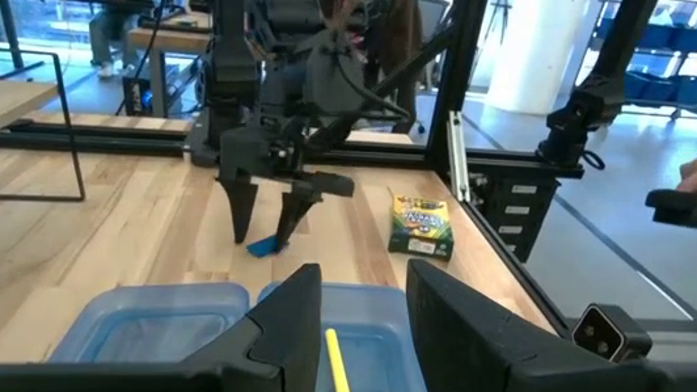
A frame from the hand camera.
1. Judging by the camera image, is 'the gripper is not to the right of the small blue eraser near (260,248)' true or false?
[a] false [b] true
[a] false
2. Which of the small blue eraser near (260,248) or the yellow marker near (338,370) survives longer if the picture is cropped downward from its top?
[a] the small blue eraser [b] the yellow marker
[b] the yellow marker
